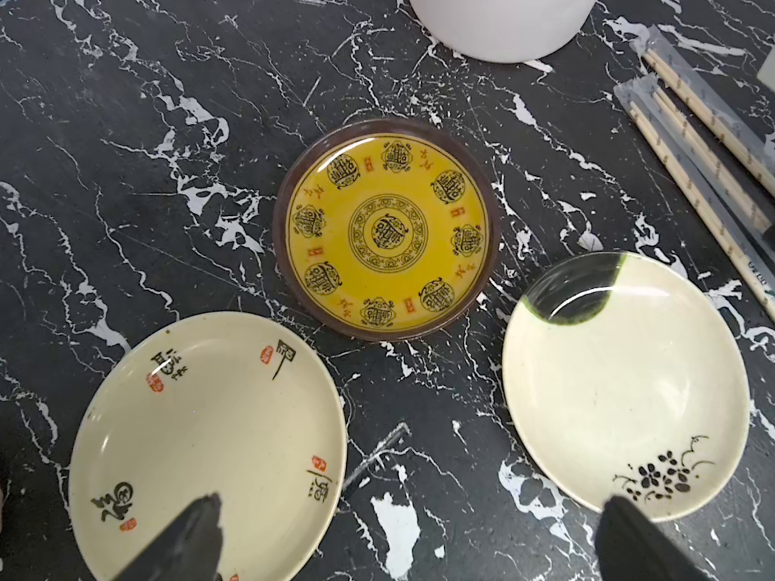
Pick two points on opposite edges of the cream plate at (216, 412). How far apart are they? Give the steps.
Real size ≈ 14.7 cm
Edge pixels: (84, 416), (334, 506)
Size in pixels = √((334 − 84)² + (506 − 416)²) = 266 px
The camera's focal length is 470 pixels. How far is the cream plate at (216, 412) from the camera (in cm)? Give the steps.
Depth = focal length × real size / size in pixels = 470 × 14.7 / 266 = 26.0 cm
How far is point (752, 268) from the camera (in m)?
0.316
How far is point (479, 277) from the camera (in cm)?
30.2
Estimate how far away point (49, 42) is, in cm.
36.3
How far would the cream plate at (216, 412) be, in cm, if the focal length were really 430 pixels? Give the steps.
Depth = focal length × real size / size in pixels = 430 × 14.7 / 266 = 23.8 cm
